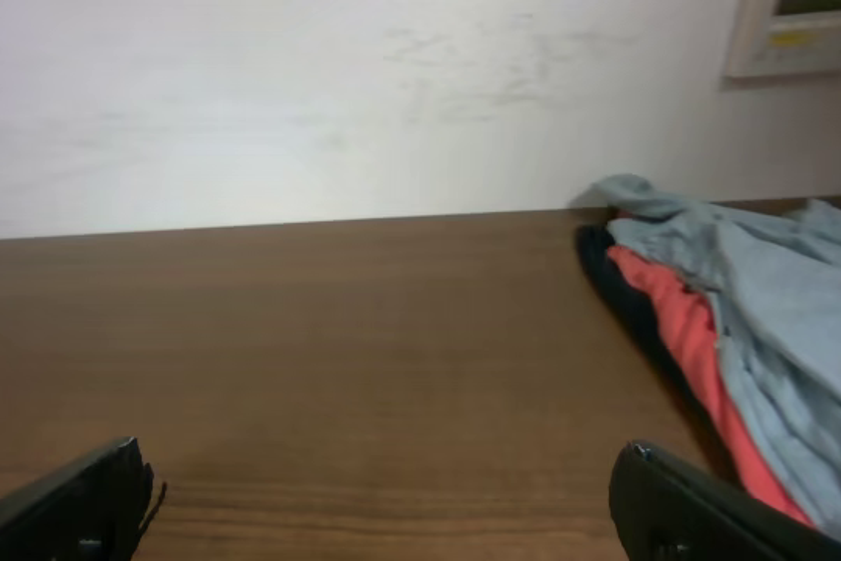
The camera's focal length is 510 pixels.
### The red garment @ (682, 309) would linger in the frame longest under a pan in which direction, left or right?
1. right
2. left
1

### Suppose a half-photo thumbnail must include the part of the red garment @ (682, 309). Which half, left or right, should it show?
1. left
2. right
2

